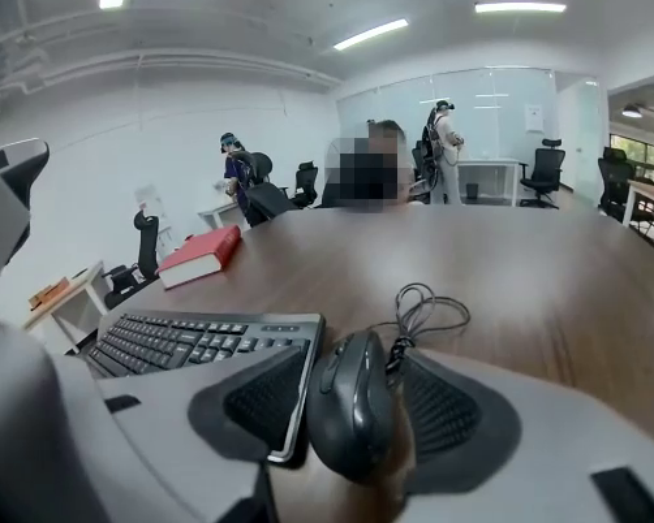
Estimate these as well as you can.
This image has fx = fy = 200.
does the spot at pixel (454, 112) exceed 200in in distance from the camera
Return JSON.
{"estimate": false}
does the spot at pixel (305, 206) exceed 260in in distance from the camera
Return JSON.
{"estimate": false}
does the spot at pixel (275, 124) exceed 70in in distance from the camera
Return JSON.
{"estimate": true}
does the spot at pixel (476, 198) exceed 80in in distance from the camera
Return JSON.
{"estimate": true}
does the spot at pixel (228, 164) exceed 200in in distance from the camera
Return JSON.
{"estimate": false}
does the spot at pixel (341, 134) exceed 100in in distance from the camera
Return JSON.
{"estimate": true}
